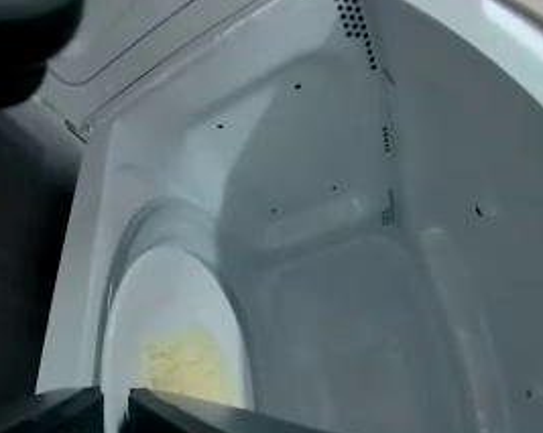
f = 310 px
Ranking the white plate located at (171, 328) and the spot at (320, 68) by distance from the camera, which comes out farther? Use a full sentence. Of the white plate located at (171, 328) and the spot at (320, 68), the more remote from the camera is the spot at (320, 68).
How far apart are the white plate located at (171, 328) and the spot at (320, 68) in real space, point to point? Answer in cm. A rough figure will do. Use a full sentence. Going straight from the white plate located at (171, 328) to the spot at (320, 68) covers 20 cm.
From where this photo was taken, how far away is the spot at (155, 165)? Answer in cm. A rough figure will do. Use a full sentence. The camera is separated from the spot at (155, 165) by 22 cm.
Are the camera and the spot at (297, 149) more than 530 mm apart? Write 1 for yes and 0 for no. 0
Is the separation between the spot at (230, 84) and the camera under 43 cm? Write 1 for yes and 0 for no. 1
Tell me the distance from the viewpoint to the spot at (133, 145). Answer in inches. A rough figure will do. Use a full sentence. The spot at (133, 145) has a depth from the camera of 8 in.
